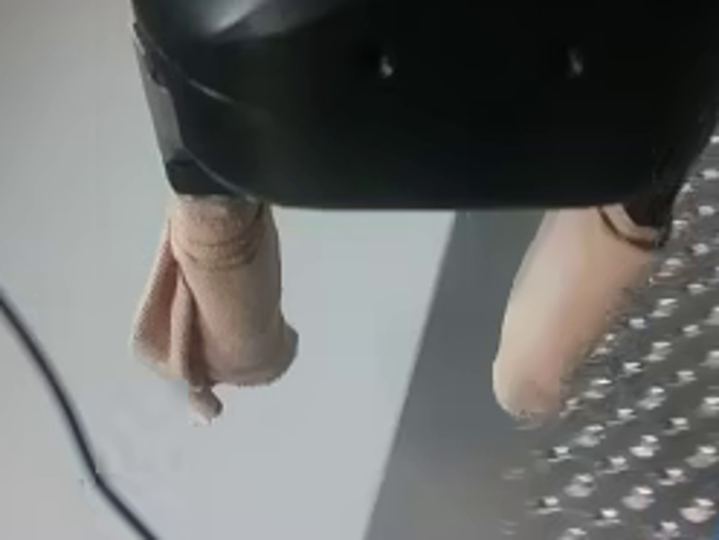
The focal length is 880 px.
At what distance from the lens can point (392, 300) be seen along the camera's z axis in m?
0.398

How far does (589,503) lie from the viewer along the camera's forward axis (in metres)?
0.319

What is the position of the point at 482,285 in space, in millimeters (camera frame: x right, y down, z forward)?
(53, 7, 378)

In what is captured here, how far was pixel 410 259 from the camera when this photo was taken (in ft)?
1.342

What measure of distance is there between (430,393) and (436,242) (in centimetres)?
8.8

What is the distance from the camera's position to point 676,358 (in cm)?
34.5

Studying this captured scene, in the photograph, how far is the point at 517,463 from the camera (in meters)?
0.332

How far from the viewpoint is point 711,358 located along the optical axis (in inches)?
13.47

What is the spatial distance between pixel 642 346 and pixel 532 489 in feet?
0.243

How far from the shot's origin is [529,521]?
0.319 m

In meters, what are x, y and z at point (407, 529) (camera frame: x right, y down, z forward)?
(0.018, 0.096, 0.324)

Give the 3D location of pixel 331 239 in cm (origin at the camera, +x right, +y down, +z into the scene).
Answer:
(-1.3, -1.5, 42.6)

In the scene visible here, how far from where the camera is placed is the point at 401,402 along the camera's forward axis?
35.7 cm

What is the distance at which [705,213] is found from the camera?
0.380 m
